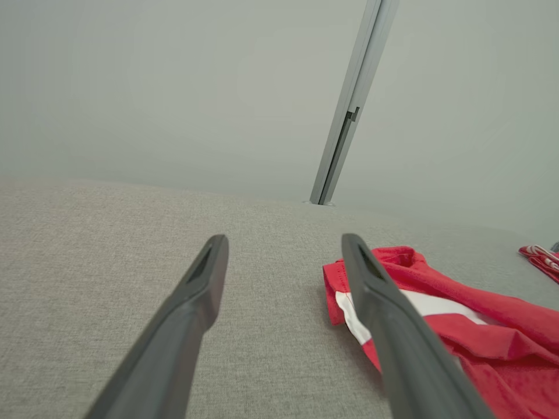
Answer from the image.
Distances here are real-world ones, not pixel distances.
The direct distance between the spot at pixel <291, 14> and the spot at pixel <352, 21> works out to 0.131 m.
The camera sees the spot at pixel <505, 281> at a depth of 0.362 m.
From the lens, the spot at pixel <101, 151> is about 0.657 m away.
Given the spot at pixel <520, 74> and the spot at pixel <162, 219>, the farther one from the lens is the spot at pixel <520, 74>.
In this image, the depth of the spot at pixel <173, 117> is roughly 0.647 m.
Measured point to point, the spot at pixel <173, 117> and the spot at pixel <505, 281> are 0.678 m apart.
